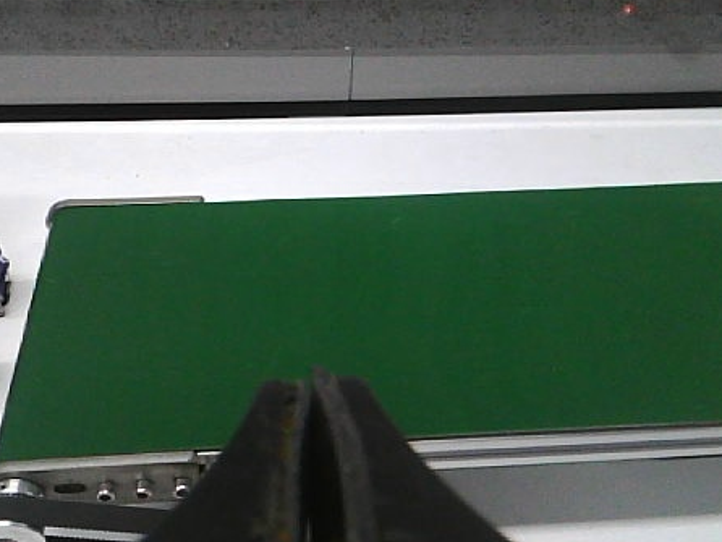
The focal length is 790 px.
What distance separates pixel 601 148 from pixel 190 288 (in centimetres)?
34.6

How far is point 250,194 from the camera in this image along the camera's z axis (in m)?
0.520

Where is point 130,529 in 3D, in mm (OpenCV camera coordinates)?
(-84, 95, 290)

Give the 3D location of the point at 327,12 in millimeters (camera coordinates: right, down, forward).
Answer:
(-22, -174, 529)

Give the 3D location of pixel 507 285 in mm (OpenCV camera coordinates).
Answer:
(68, 7, 377)

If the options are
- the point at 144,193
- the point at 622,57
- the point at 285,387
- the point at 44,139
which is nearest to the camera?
the point at 285,387

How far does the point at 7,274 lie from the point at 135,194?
0.097 meters

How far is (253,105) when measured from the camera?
0.585 meters

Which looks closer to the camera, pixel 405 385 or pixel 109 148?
pixel 405 385

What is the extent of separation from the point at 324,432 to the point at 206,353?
240mm

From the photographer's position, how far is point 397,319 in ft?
1.173

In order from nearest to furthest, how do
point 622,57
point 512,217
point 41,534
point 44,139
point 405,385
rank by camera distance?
point 41,534 < point 405,385 < point 512,217 < point 44,139 < point 622,57

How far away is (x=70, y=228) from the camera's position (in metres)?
0.385

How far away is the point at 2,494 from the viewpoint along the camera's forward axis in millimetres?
281

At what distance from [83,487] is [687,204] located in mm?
325

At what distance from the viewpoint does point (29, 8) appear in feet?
1.655

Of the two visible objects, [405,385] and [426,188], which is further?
[426,188]

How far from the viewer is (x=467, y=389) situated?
33.2 centimetres

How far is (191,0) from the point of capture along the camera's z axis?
0.512 meters

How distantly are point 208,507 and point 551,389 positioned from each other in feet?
0.894

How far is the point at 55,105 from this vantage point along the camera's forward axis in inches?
22.24

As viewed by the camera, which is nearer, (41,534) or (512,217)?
(41,534)

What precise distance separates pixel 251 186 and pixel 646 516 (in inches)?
11.89
